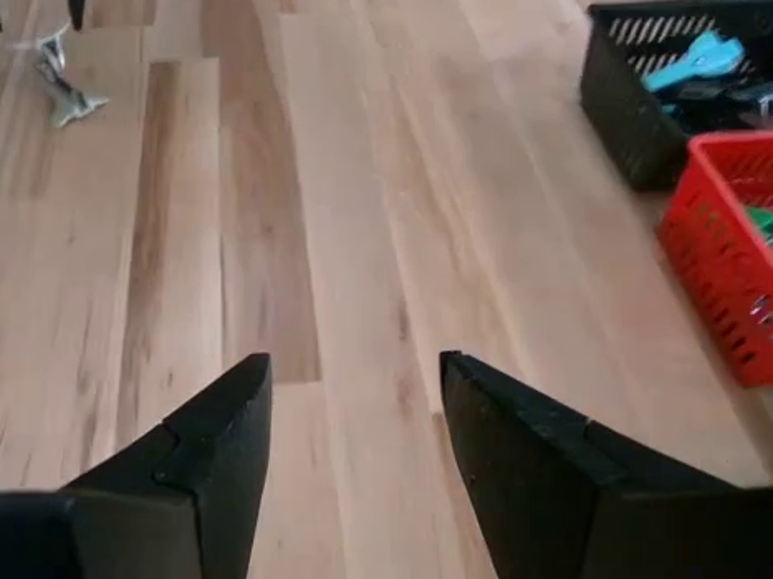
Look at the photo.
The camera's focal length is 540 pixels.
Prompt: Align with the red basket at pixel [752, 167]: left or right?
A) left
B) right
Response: B

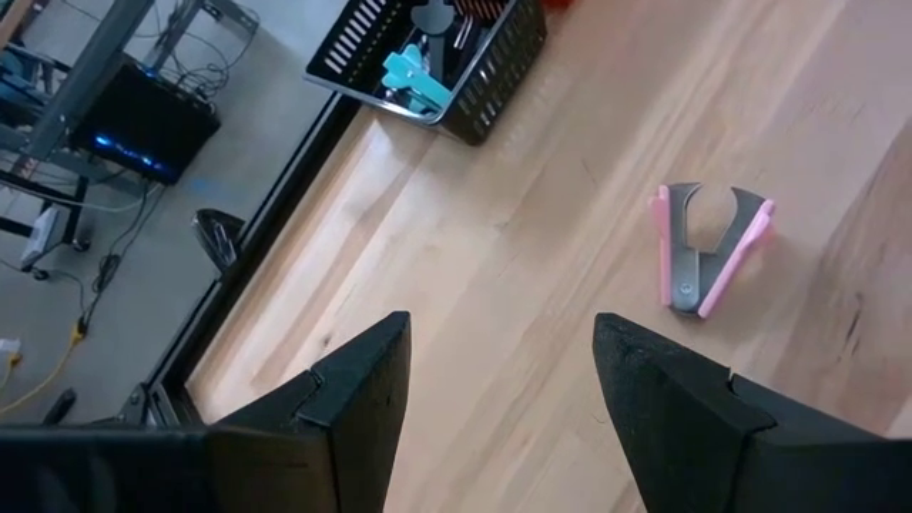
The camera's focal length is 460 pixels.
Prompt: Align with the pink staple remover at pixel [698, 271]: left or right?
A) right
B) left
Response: A

